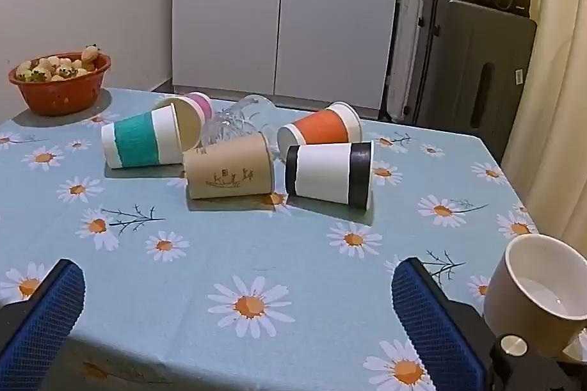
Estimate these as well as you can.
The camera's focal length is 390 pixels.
Relative to the teal-banded paper cup near (138, 140), does the white mug belong to the background or the foreground of the shot? Return JSON.
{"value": "the foreground"}
Suppose the white mug is pushed on its left side, camera view. Does it slide toward the teal-banded paper cup near (138, 140)? Return JSON.
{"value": "no"}
If a flash went off at the camera, which object would its light reach first, the orange cup near (337, 123) or the white mug? Return JSON.
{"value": "the white mug"}
Suppose the picture is drawn on a screen starting at its top row. Which shows up first, the white mug or the teal-banded paper cup near (138, 140)? Return JSON.
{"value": "the teal-banded paper cup"}
A list of the two items meant to run from left to right was accidentally written right to left. Which item heads that mistaken list, the white mug or the orange cup near (337, 123)? Return JSON.
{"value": "the white mug"}
If the image were rotated by 180 degrees, would the teal-banded paper cup near (138, 140) lie to the left or right of the orange cup near (337, 123)? Return JSON.
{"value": "right"}
